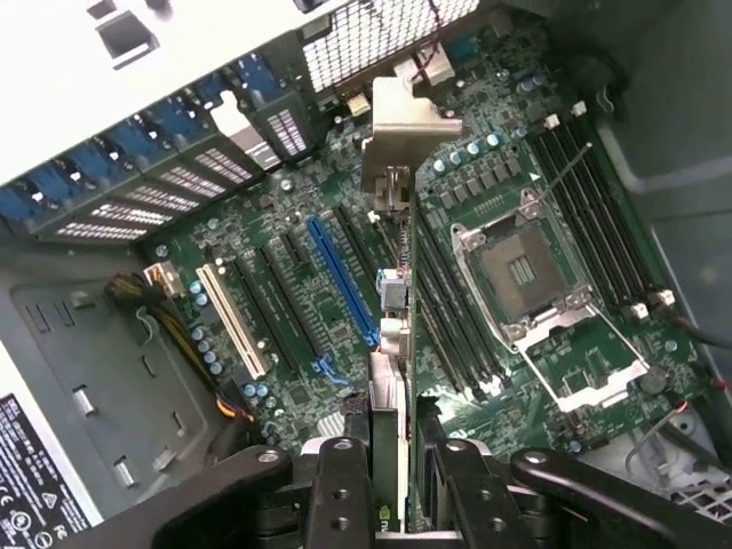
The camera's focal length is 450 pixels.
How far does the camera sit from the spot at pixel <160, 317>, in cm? Roughly 29.7 cm.
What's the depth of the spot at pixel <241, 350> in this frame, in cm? Roughly 30.9 cm.
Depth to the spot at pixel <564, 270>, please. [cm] Roughly 32.1 cm.
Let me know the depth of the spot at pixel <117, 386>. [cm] Roughly 23.2 cm.
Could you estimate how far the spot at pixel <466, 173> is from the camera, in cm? Roughly 31.7 cm.
